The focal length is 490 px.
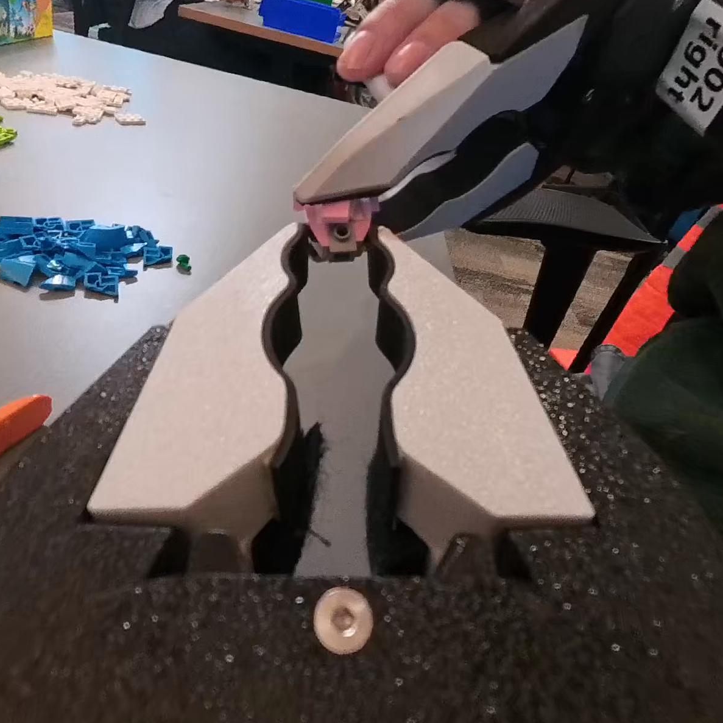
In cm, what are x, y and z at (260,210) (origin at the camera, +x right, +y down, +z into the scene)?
(-7.9, -12.2, 36.2)

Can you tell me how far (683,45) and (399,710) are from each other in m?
0.225

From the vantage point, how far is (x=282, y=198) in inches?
15.19

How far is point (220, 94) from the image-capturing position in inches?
22.95

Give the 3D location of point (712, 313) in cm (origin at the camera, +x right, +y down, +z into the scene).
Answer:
(19.3, -3.2, 27.9)

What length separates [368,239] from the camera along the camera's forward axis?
124mm

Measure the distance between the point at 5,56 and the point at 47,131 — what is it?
0.815ft

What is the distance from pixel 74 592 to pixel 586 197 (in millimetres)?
616

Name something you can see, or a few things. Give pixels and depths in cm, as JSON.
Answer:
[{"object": "grey table", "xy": [196, 150], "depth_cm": 42.0}]

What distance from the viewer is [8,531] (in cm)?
6.3

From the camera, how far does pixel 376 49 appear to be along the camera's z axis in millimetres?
141

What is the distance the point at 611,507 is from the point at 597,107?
0.167 meters

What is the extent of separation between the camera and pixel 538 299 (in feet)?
1.819

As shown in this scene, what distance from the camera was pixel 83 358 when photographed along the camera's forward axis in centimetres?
21.2

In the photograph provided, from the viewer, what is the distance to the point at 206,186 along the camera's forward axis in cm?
36.9
